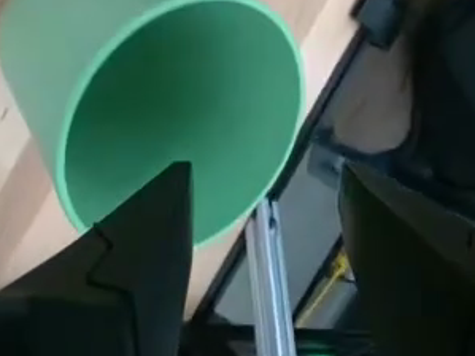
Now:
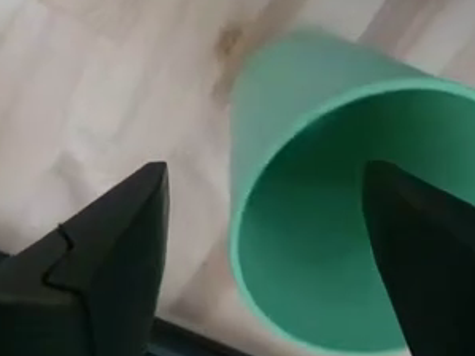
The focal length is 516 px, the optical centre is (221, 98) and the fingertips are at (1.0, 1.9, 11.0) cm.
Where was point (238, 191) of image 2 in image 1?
[49, 134]
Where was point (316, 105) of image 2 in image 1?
[120, 28]
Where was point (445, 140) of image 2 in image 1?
[226, 52]
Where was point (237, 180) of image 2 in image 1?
[40, 123]
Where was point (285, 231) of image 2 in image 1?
[100, 174]
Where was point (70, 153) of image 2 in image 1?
out of view
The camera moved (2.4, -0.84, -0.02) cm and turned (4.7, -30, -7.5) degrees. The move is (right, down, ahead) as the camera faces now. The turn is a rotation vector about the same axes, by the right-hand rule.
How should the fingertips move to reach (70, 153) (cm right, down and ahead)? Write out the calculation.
Same point in image 1: out of view, so can't triangulate
Depth ≈ 25.3 cm
Right of the camera = (x − centre x) × depth / focal length = (70 − 221) × 25.3 / 516 = -7.4 cm
Down from the camera = (y − centre y) × depth / focal length = (153 − 98) × 25.3 / 516 = 2.7 cm
Offset = (right, down, depth) − fingertips = (-7.4, 2.7, 25.3) − (1.0, 1.9, 11.0) = (-8.4, 0.8, 14.3) cm
Would the fingertips close on that exact spot? no
